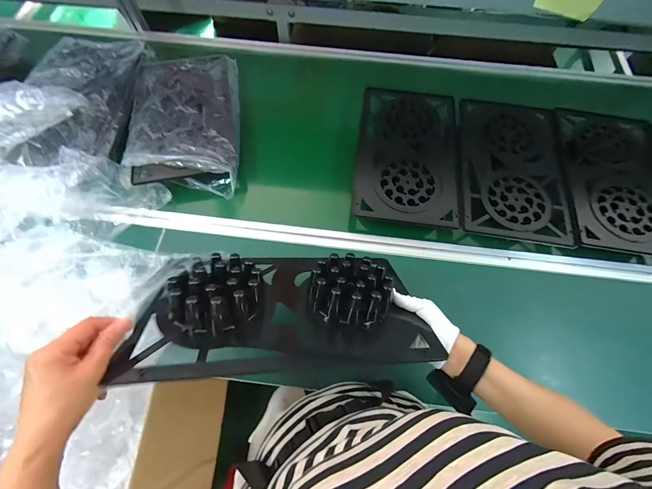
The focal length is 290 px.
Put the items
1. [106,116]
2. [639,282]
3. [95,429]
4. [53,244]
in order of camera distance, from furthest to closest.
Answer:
[95,429] → [106,116] → [639,282] → [53,244]

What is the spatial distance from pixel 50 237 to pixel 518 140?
1.03 metres

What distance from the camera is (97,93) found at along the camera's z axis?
0.72 metres

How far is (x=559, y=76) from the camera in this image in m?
0.81

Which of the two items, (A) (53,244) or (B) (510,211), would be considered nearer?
(A) (53,244)

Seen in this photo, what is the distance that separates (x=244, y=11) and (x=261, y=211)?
78.4 cm

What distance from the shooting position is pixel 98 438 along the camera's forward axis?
0.81m

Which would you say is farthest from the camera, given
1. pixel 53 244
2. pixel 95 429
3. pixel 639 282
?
pixel 95 429

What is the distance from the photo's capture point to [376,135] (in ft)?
2.46

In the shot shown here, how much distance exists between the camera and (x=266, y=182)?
30.93 inches

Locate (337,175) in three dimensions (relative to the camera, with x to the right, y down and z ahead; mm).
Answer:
(30, -177, 747)

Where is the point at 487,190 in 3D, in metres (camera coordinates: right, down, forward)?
(0.379, -0.126, 0.678)

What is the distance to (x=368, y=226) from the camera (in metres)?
0.75

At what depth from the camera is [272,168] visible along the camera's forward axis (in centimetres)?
77.3

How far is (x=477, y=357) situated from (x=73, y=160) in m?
0.88

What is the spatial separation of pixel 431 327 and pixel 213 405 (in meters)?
0.63

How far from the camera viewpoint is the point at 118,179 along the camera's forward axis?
682 millimetres

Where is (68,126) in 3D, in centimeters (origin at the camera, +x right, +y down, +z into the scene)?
(-59.6, -27.5, 67.3)

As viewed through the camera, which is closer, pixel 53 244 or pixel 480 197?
pixel 53 244

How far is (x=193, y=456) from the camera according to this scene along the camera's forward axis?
733mm

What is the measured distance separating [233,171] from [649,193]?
94.6 cm

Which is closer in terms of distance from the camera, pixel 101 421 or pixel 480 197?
pixel 480 197

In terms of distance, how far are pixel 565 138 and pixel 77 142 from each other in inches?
44.92
